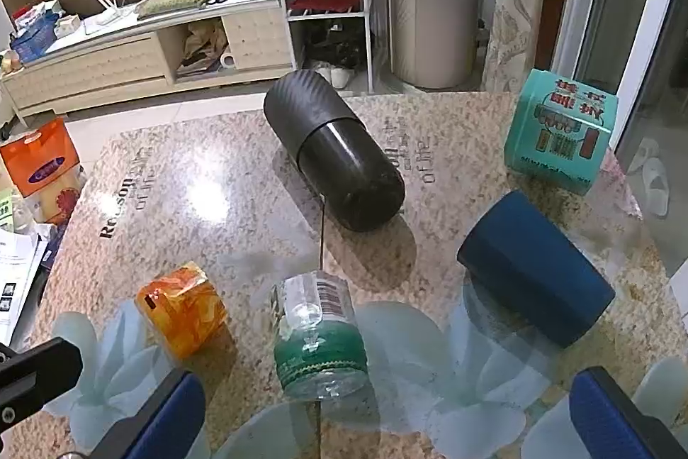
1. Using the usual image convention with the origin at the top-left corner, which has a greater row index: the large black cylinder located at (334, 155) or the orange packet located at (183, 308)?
the orange packet
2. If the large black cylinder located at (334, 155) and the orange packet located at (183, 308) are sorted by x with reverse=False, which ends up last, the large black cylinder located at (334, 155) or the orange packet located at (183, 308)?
the large black cylinder
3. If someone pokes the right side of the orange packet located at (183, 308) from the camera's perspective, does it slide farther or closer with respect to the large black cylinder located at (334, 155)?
farther
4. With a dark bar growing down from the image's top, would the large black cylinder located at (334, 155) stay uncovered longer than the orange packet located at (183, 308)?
no
